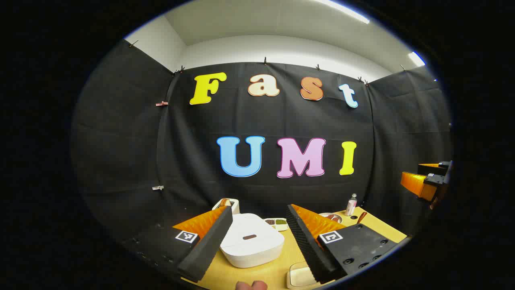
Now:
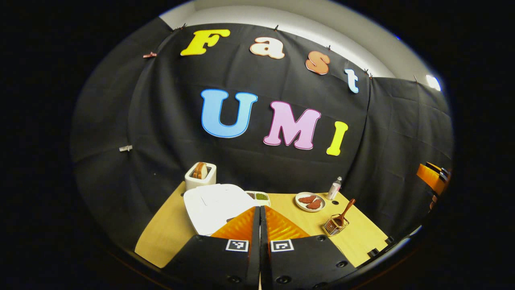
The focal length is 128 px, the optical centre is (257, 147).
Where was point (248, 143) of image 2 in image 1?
[264, 178]
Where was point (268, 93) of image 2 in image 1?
[273, 132]
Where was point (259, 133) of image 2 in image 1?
[272, 168]
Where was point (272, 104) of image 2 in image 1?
[279, 141]
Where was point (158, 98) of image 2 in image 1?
[180, 146]
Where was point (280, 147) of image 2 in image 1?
[293, 178]
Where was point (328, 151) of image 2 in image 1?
[341, 172]
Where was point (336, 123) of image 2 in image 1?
[343, 144]
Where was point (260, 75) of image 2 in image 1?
[262, 116]
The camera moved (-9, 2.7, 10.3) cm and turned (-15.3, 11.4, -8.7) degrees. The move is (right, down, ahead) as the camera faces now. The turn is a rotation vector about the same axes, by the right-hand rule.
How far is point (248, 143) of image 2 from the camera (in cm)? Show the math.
In image 1: (264, 178)
Lens distortion: small
Corrected for the turn = (264, 178) rotated by (15.3, -11.4, 8.7) degrees = (236, 142)
Disparity in x = 236 - 248 = -12 px
Pixels from centre = 236 - 257 = -21 px
Depth = (focal length * move right - pixels from centre * move ahead) / disparity = (128 * (-9) - (-21) * 10.3) / (-12) = (-1152 - (-216.3)) / (-12) = -935.7 / (-12) = 78.0 cm
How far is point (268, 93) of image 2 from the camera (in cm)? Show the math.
In image 1: (273, 132)
Lens distortion: too large to triangulate
Depth by eye ≈ 70.1 cm
